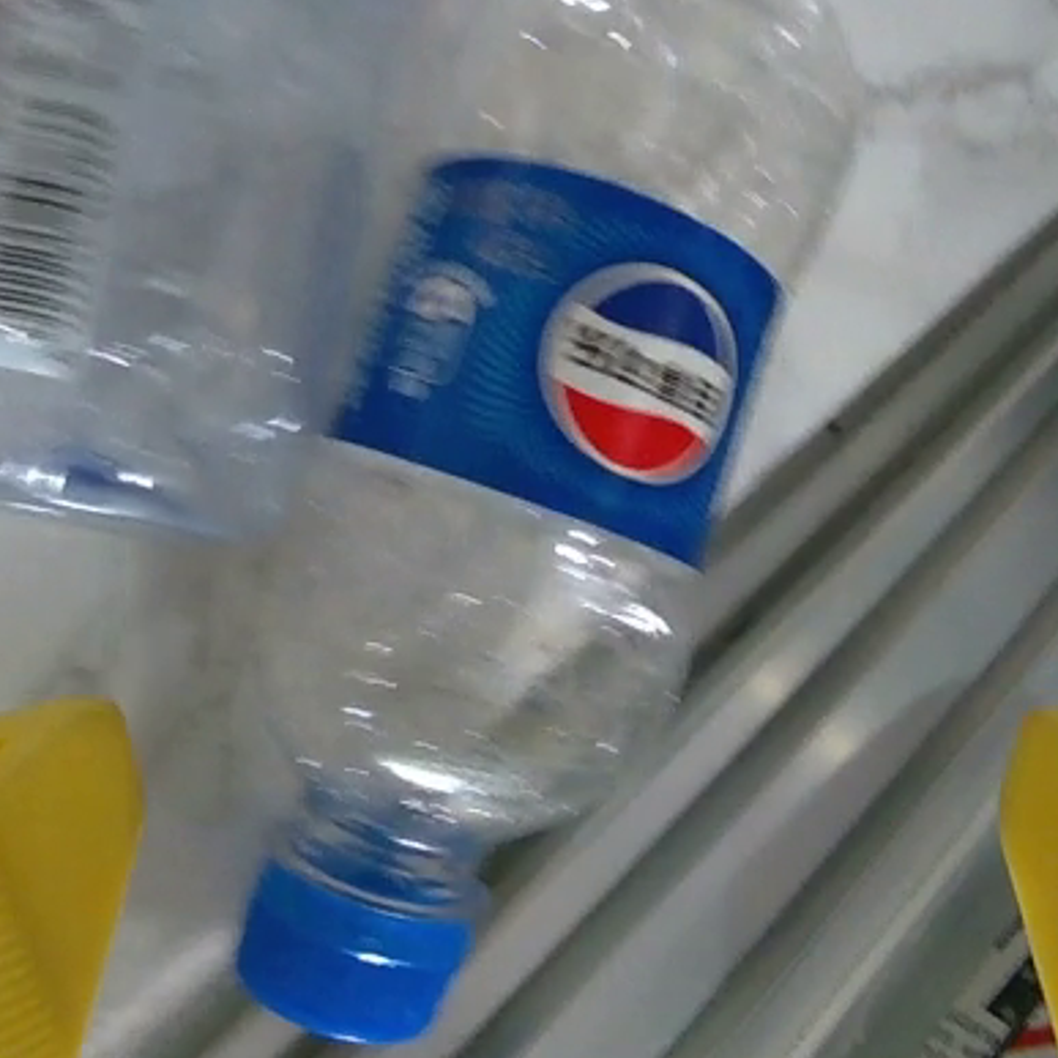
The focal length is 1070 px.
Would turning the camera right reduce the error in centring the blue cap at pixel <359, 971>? no
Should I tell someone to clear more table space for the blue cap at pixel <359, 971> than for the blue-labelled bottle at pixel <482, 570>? no
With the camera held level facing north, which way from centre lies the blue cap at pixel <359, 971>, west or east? west
